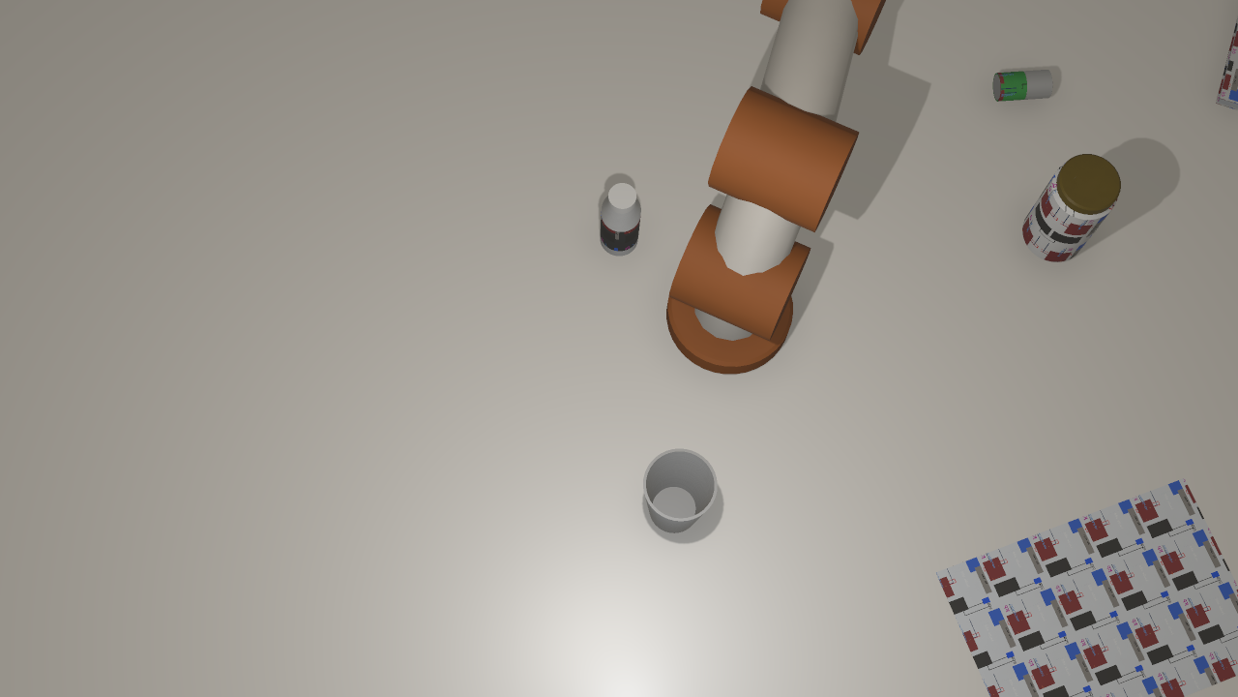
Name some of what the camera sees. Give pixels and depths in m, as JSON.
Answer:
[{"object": "battery", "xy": [1022, 85], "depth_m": 1.937}, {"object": "bottle", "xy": [620, 220], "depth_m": 1.801}]

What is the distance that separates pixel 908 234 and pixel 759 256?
0.305 metres

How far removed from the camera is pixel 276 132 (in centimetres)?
192.4

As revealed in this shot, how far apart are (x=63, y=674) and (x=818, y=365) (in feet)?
2.822

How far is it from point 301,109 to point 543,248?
0.327m

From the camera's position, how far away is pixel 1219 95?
6.480 ft

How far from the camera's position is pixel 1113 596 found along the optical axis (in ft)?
5.846

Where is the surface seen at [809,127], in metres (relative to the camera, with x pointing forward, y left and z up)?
(1.592, -0.180, 0.209)

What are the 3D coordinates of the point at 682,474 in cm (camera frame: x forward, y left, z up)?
(176.6, -6.7, -13.3)

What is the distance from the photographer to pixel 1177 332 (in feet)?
6.167

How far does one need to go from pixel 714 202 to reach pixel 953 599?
0.514 m

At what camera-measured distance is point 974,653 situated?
5.768ft

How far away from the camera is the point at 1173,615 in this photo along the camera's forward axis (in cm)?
177.8

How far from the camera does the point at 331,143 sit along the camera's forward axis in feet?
6.304

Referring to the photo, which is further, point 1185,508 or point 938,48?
point 938,48

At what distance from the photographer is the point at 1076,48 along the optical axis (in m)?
1.990

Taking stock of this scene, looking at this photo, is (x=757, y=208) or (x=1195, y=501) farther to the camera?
(x=1195, y=501)

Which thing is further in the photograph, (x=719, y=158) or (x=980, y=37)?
(x=980, y=37)
